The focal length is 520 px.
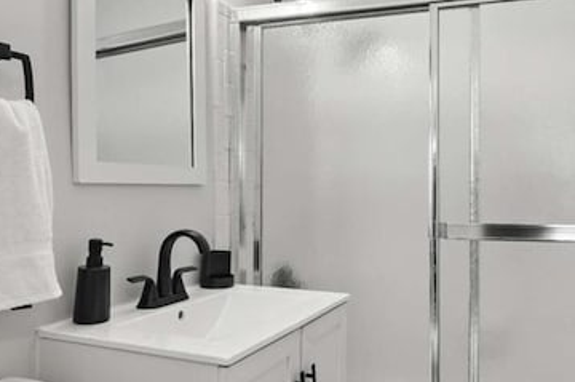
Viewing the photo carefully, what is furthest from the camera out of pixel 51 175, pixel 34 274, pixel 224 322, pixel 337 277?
pixel 337 277

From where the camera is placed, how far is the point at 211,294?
1.65m

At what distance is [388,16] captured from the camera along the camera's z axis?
182 cm

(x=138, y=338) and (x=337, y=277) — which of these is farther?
(x=337, y=277)

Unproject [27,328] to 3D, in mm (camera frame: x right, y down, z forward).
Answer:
(-554, 299, 1257)

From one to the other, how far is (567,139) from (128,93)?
1.32 m

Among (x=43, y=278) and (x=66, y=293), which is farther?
(x=66, y=293)

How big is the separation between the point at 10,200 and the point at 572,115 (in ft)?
4.90

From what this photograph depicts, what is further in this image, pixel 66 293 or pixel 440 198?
pixel 440 198

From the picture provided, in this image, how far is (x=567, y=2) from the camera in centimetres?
152

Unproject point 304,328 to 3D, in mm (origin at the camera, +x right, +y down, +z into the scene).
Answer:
(47, 341, 1314)

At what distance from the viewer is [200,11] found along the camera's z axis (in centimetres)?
182

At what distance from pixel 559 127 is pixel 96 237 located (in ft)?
4.52

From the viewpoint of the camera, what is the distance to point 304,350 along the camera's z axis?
131 centimetres

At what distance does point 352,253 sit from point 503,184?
597 mm

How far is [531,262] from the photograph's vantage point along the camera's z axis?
5.25 ft

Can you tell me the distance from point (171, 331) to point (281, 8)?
3.86 ft

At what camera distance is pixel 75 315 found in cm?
131

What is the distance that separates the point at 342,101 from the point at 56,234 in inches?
40.3

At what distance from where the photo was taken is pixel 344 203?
1.91 m

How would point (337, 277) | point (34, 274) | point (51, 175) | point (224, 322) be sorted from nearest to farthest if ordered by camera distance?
point (34, 274)
point (51, 175)
point (224, 322)
point (337, 277)

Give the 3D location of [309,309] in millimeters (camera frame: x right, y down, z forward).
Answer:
(63, 314, 1404)

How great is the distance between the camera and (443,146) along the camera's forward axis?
1.71 metres
